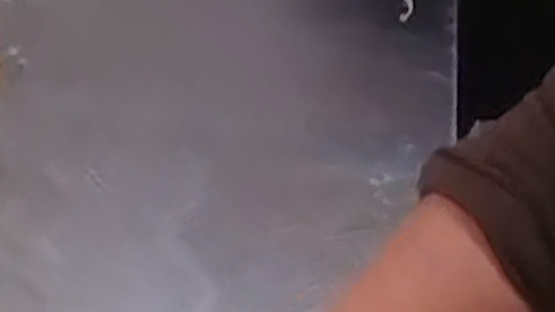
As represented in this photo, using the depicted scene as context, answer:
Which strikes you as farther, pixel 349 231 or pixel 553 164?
pixel 349 231

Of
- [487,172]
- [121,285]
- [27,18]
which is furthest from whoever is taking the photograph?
[27,18]

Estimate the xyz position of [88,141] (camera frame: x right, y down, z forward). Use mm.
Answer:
(-120, -9, 546)

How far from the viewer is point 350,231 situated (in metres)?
0.52

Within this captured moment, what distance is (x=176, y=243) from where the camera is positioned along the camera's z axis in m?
0.49

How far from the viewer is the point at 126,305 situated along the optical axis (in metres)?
0.46

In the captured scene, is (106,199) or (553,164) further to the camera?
(106,199)

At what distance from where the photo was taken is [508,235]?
1.113ft

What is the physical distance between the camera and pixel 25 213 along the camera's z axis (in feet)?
1.69

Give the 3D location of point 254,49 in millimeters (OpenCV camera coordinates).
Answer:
(-18, -83, 676)

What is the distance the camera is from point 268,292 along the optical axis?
1.594ft

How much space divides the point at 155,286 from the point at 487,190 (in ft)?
0.66

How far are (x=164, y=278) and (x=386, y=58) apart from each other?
25.2 cm

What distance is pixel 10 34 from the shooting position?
1.987 ft

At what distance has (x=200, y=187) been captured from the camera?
1.737 ft

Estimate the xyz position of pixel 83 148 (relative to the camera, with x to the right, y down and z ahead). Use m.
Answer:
(-0.123, -0.005, 0.542)

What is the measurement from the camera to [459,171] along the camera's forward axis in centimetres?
35.9

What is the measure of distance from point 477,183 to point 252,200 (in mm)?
206

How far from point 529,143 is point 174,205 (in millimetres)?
223

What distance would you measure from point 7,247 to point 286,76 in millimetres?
266

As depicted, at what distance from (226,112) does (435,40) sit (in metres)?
0.17

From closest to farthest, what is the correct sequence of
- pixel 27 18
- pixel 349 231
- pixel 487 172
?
pixel 487 172, pixel 349 231, pixel 27 18

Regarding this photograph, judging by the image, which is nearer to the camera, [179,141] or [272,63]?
[179,141]
